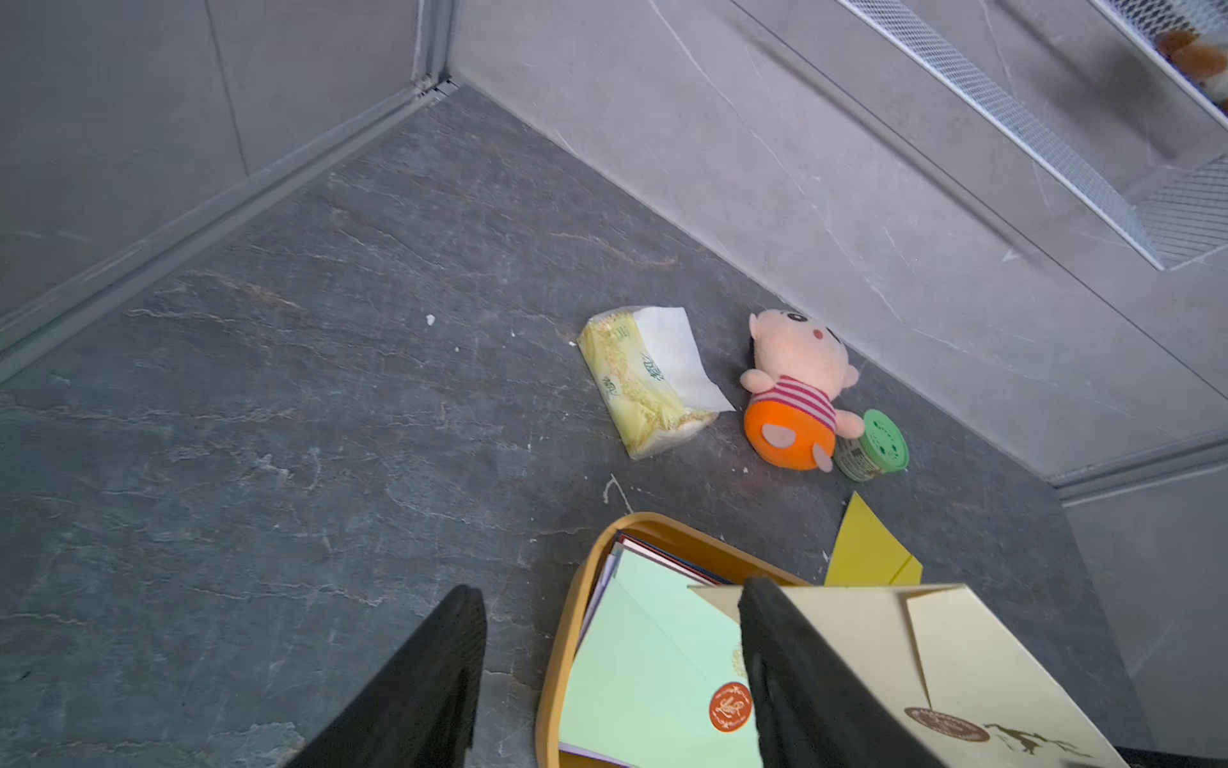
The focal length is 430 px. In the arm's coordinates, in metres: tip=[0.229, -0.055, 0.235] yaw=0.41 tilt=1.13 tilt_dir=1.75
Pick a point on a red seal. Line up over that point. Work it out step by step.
Red seal: pixel (731, 705)
Where the gripper would land: (452, 661)
Gap right in the picture ≈ 0.171 m
Gap up in the picture ≈ -0.022 m
Picture right, in the arm's axes = (cos(yaw), sin(yaw)) = (cos(0.41), sin(0.41)) = (0.917, 0.399)
Picture up, in the arm's axes = (-sin(yaw), cos(yaw)) = (-0.399, 0.917)
Move = gap right × picture right + gap up × picture up = 0.171 × (0.917, 0.399) + (-0.022) × (-0.399, 0.917) = (0.166, 0.048) m
Goal = tip + move = (0.229, -0.055) + (0.166, 0.048) = (0.395, -0.007) m
Distance to move = √(0.166² + 0.048²) = 0.173 m
Already lined up (within 0.02 m)? 0.173 ≥ 0.02, so no
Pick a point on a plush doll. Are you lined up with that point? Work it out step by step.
Plush doll: pixel (803, 372)
Where the gripper would land: (452, 661)
Gap right in the picture ≈ 0.293 m
Gap up in the picture ≈ 0.238 m
Picture right, in the arm's axes = (cos(yaw), sin(yaw)) = (cos(0.41), sin(0.41)) = (0.917, 0.399)
Picture up, in the arm's axes = (-sin(yaw), cos(yaw)) = (-0.399, 0.917)
Move = gap right × picture right + gap up × picture up = 0.293 × (0.917, 0.399) + 0.238 × (-0.399, 0.917) = (0.174, 0.335) m
Goal = tip + move = (0.229, -0.055) + (0.174, 0.335) = (0.403, 0.280) m
Distance to move = √(0.174² + 0.335²) = 0.377 m
Lined up (within 0.02 m)? 0.377 ≥ 0.02, so no
